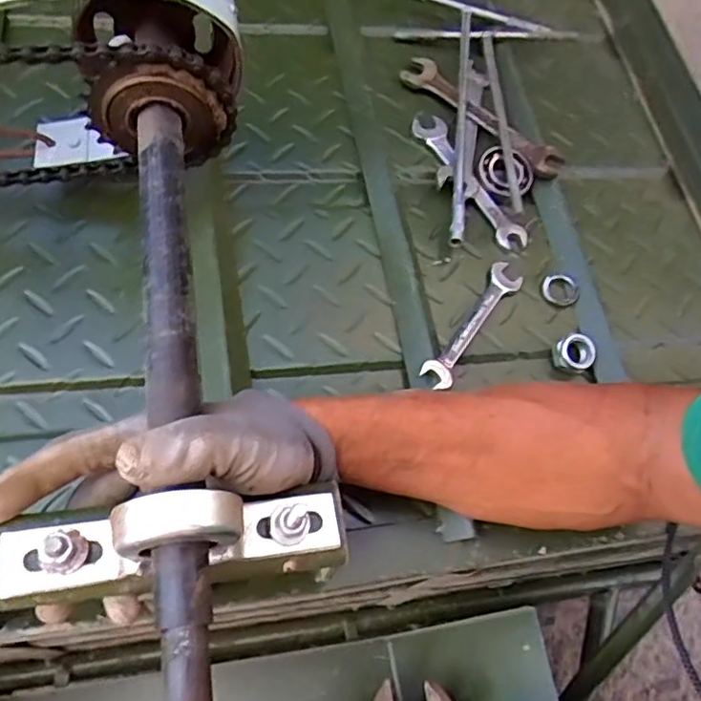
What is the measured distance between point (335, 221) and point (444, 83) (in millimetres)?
191

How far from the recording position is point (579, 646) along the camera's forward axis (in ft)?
2.23

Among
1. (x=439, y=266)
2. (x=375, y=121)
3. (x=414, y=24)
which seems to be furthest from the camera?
(x=414, y=24)

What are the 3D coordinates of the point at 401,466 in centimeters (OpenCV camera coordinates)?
(3.0, 6.8, 37.5)

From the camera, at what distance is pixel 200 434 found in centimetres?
27.3

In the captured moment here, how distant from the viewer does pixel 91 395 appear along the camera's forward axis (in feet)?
1.40

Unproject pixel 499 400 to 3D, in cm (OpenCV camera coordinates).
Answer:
(9.1, 3.1, 39.0)

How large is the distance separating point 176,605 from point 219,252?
10.90 inches

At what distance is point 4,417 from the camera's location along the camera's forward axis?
0.41m

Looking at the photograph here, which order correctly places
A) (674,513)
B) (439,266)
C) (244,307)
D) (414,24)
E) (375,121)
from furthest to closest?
(414,24) > (375,121) > (439,266) > (244,307) > (674,513)

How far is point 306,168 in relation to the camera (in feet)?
1.76

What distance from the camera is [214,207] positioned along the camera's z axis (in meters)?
0.49

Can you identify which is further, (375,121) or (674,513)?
(375,121)

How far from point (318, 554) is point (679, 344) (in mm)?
375

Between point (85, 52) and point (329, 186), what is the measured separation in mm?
233

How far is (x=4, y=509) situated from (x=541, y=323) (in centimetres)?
39.1

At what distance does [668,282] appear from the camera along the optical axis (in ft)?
1.82

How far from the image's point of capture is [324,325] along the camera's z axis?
0.48m

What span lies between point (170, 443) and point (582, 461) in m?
0.25

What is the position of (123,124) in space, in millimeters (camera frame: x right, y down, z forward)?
(-136, -135, 380)

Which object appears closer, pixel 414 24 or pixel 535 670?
pixel 535 670

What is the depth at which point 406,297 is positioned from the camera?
1.608ft

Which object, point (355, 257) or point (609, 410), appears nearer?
point (609, 410)
